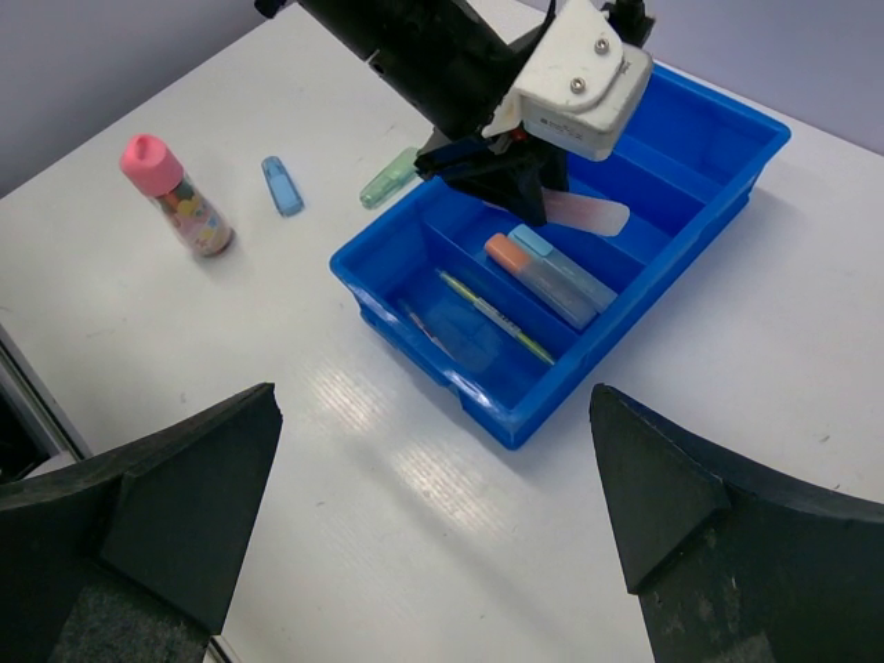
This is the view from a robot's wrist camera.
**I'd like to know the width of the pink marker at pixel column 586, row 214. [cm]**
2.3 centimeters

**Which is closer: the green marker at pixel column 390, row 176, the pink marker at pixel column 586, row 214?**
the pink marker

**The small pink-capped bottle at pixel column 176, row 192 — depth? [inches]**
18.7 inches

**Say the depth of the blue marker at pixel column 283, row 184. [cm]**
56.5 centimeters

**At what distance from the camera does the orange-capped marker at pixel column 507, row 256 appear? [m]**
0.481 meters

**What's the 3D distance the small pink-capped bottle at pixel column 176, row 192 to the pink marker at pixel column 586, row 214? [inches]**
14.0 inches

